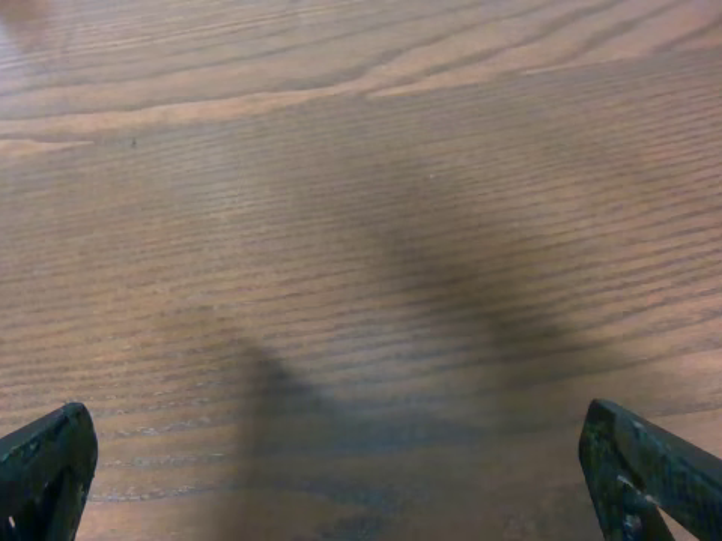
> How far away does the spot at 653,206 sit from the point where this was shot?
About 19.8cm
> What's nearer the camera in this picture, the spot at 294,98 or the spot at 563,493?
The spot at 563,493
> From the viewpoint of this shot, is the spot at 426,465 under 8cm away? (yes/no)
No
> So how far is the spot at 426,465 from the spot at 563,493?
About 3.9cm
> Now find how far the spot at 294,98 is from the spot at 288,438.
About 16.6cm
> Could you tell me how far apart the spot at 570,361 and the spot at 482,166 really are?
About 9.1cm
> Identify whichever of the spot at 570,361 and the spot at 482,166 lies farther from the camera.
The spot at 482,166
